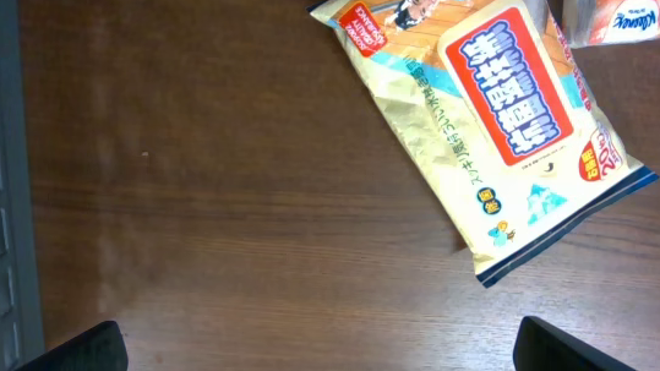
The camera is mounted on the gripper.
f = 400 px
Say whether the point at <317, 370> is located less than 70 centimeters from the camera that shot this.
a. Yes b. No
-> a
